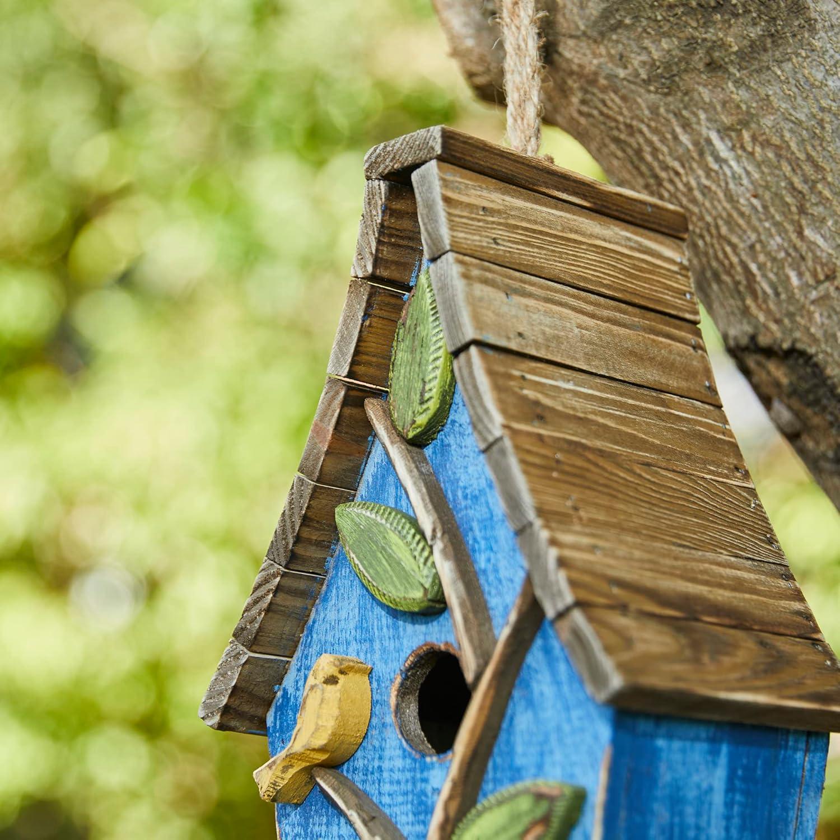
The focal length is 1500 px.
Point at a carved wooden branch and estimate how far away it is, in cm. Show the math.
Location: (440, 544)
Edges: (382, 401), (485, 663)
Span in the image = sqrt((485 - 382)^2 + (663 - 401)^2) = 282 px
Physical span ≈ 8.8 cm
Distance from the camera = focal length * physical span / span in the image = 1500 * 8.8 / 282 = 46.8 cm
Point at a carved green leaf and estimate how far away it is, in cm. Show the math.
Location: (420, 368)
Edges: (420, 445), (421, 272)
Span in the image = sqrt((421 - 420)^2 + (445 - 272)^2) = 173 px
Physical span ≈ 5.7 cm
Distance from the camera = focal length * physical span / span in the image = 1500 * 5.7 / 173 = 49.4 cm
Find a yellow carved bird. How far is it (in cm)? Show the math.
Location: (321, 729)
Edges: (275, 801), (361, 662)
Span in the image = sqrt((361 - 275)^2 + (801 - 662)^2) = 163 px
Physical span ≈ 5.6 cm
Distance from the camera = focal length * physical span / span in the image = 1500 * 5.6 / 163 = 51.5 cm
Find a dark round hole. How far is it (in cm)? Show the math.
Location: (430, 699)
Edges: (427, 754), (433, 645)
Span in the image = sqrt((433 - 427)^2 + (754 - 645)^2) = 109 px
Physical span ≈ 4.2 cm
Distance from the camera = focal length * physical span / span in the image = 1500 * 4.2 / 109 = 57.8 cm
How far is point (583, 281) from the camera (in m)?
0.50
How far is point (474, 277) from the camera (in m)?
0.47
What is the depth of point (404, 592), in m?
0.48
